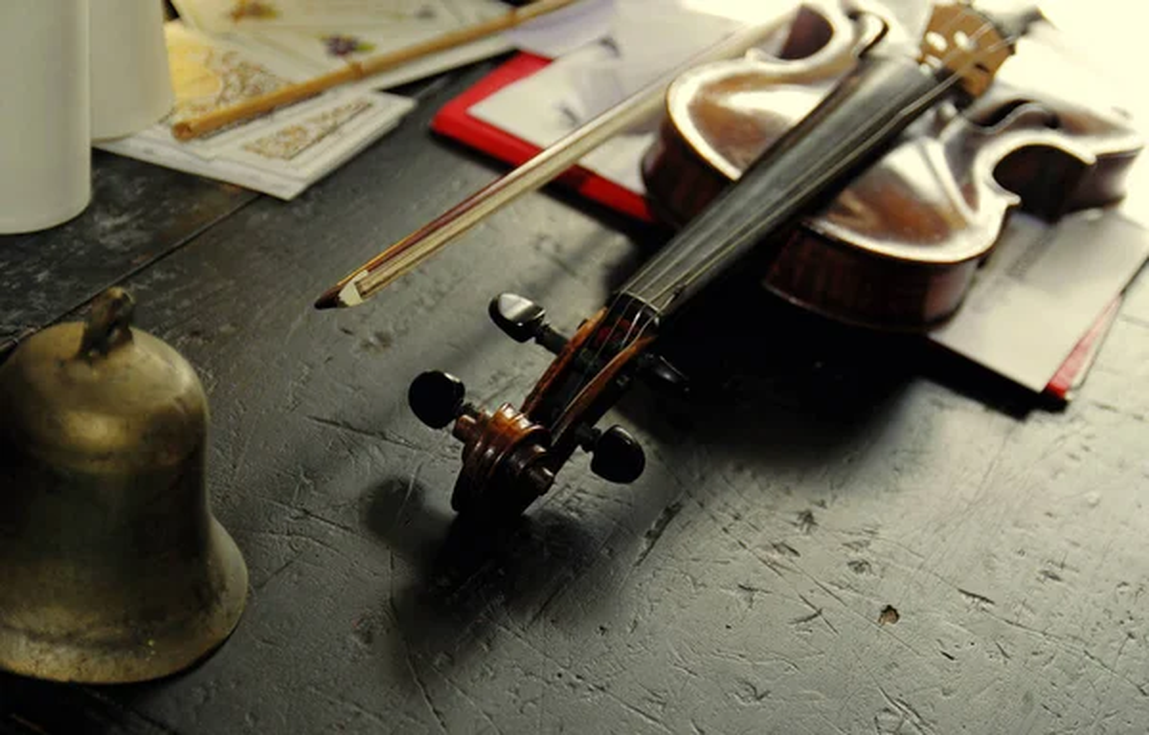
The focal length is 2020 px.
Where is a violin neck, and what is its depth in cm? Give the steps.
Location: (789, 178)
Opposite edges: (640, 301), (927, 67)
Size in pixels = √((927 − 640)² + (301 − 67)²) = 370 px
True size ≈ 22.8 cm
Depth = focal length × true size / size in pixels = 2020 × 22.8 / 370 = 124.5 cm
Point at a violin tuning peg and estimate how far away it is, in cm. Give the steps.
Location: (523, 322)
Opposite edges: (491, 301), (563, 345)
Size in pixels = √((563 − 491)² + (345 − 301)²) = 84 px
True size ≈ 4.6 cm
Depth = focal length × true size / size in pixels = 2020 × 4.6 / 84 = 110.6 cm
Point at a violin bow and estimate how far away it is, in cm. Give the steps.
Location: (527, 177)
Opposite edges: (316, 307), (784, 16)
Size in pixels = √((784 − 316)² + (307 − 16)²) = 551 px
True size ≈ 31.8 cm
Depth = focal length × true size / size in pixels = 2020 × 31.8 / 551 = 116.6 cm
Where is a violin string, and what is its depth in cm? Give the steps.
Location: (816, 182)
Opposite edges: (655, 297), (1012, 41)
Size in pixels = √((1012 − 655)² + (297 − 41)²) = 439 px
True size ≈ 26.1 cm
Depth = focal length × true size / size in pixels = 2020 × 26.1 / 439 = 120.1 cm
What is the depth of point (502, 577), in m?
1.062
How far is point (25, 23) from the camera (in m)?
1.146
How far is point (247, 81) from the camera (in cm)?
139.4
